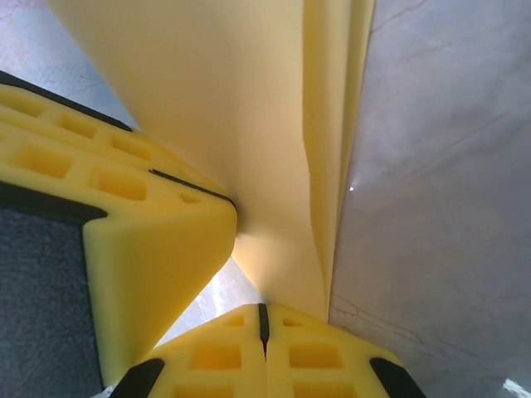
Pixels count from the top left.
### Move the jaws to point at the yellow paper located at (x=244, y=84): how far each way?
left 0.5 centimeters, up 6.5 centimeters

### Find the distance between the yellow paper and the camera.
6.2 centimeters

